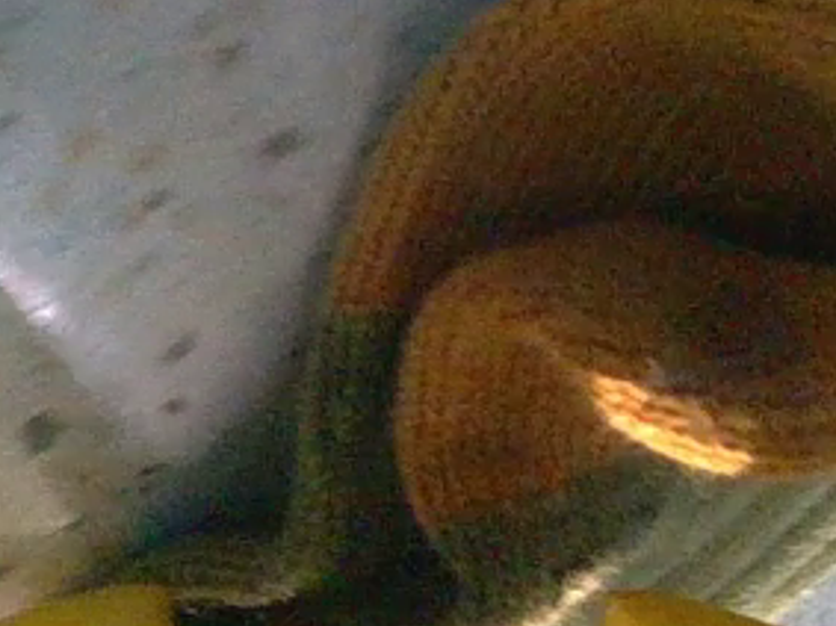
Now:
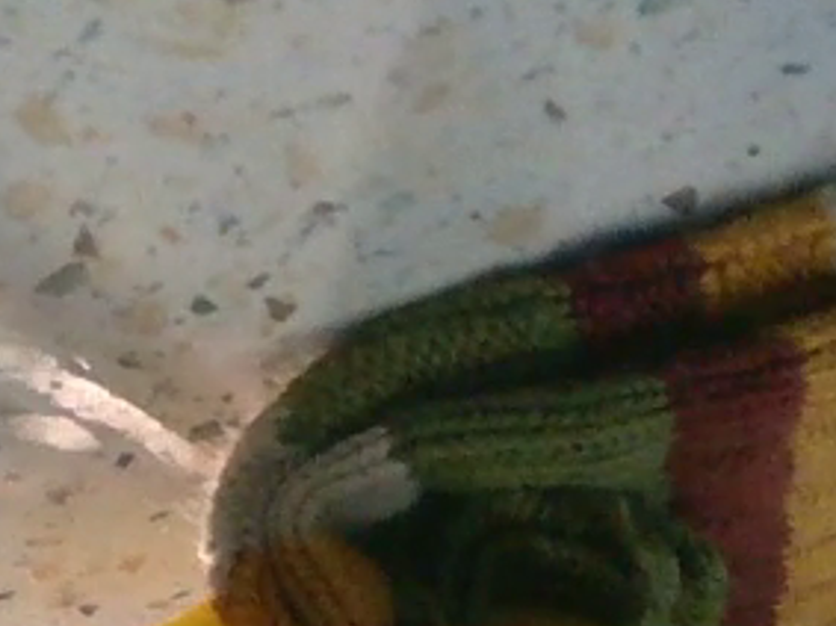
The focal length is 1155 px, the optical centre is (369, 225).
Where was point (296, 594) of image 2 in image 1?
moved
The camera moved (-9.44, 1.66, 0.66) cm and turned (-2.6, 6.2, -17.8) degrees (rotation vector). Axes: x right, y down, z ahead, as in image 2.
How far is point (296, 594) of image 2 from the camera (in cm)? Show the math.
Same point in image 1: it moved, so can't triangulate
Depth ≈ 7.6 cm
